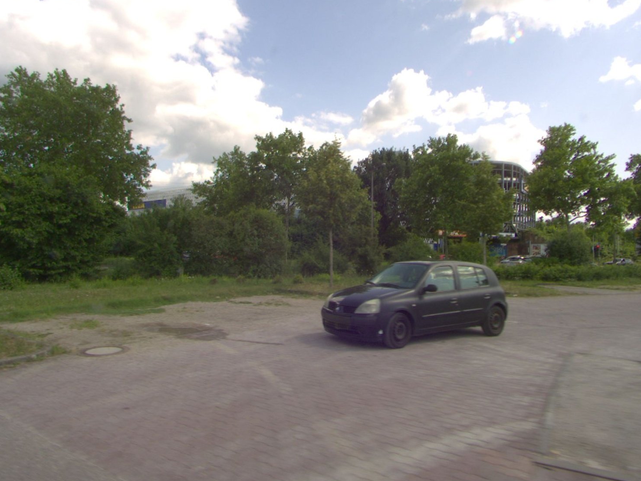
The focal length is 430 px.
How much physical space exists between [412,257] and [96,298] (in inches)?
723

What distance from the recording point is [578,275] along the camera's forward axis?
24.8m

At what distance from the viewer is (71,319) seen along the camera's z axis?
9.04m

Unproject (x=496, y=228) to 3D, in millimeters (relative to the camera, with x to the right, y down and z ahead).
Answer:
(7730, -506, 18916)

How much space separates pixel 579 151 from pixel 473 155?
597 inches

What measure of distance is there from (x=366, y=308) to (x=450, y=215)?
30738mm

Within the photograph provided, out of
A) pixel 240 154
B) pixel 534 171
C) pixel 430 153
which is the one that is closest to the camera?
pixel 240 154

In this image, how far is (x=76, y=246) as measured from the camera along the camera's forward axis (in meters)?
19.9

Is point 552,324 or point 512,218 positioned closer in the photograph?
point 552,324

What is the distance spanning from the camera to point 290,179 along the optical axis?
31.2 metres

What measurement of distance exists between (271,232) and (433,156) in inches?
711

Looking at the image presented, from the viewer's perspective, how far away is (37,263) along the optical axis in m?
18.7

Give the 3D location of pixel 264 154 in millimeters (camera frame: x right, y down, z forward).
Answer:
(-3820, -5596, 28960)

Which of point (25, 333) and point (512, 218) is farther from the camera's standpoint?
point (512, 218)

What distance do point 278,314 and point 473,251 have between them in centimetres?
2098

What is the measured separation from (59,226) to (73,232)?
2.08 feet

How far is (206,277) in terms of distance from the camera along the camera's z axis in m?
18.7

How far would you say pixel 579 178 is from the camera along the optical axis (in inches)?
1636

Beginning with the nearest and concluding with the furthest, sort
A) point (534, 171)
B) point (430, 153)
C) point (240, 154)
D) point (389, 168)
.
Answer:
point (240, 154), point (430, 153), point (534, 171), point (389, 168)

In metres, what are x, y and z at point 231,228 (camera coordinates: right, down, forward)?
(-4.90, -0.63, 23.46)

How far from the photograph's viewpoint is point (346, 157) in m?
16.8

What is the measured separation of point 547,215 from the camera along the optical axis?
1645 inches
